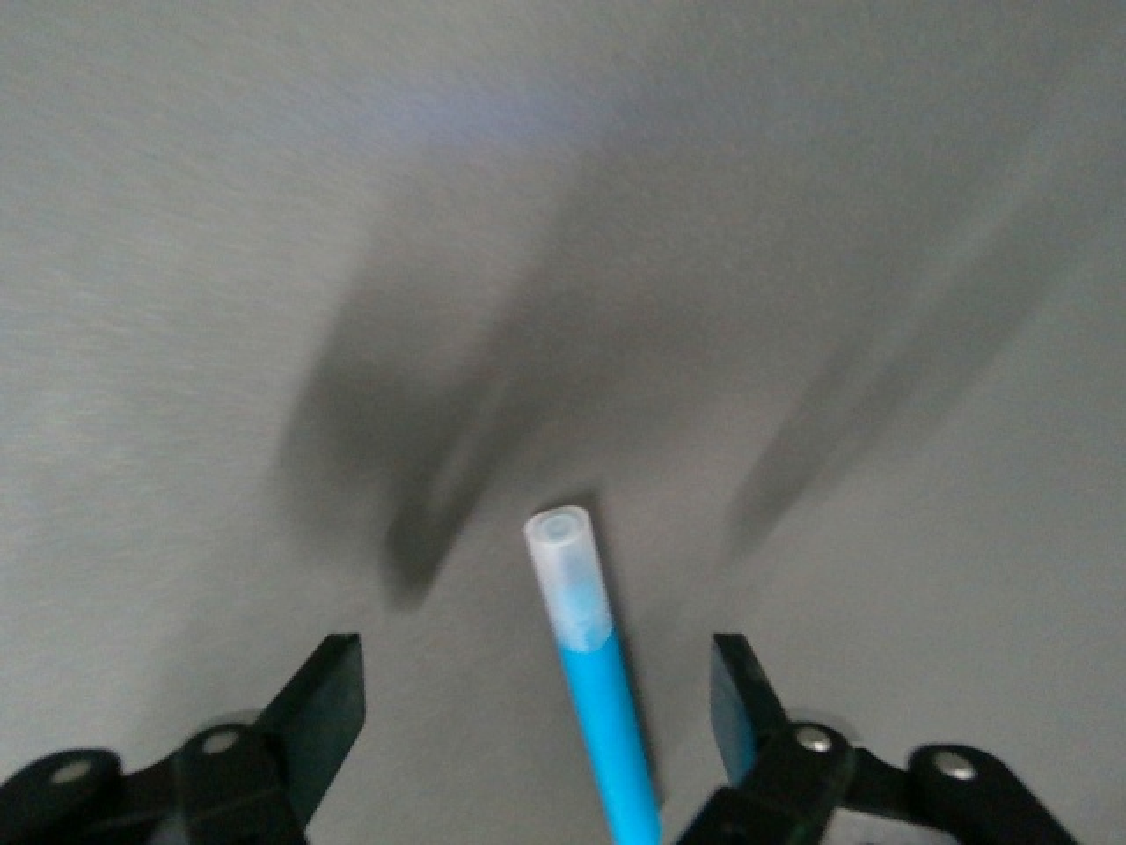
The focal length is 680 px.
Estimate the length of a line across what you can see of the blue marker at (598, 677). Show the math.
True size ≈ 1.5 cm
Edge pixels: (569, 685), (624, 672)
Size in the image = √((624 − 569)² + (685 − 672)²) = 57 px
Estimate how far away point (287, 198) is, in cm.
12.2
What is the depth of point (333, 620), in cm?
16.2
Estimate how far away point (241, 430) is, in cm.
13.8
